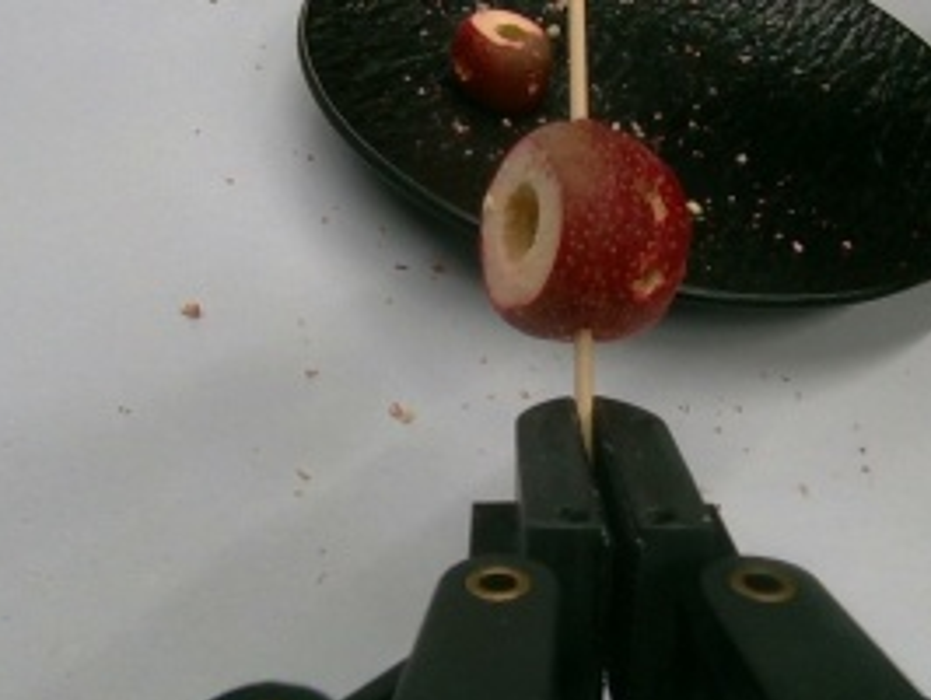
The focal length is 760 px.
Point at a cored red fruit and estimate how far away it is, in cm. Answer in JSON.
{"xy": [582, 236], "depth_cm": 8.0}
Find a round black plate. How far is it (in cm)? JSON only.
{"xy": [817, 124], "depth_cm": 23.9}
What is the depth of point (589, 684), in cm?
7.9
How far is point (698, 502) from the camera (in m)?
0.080
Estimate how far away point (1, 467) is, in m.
0.143
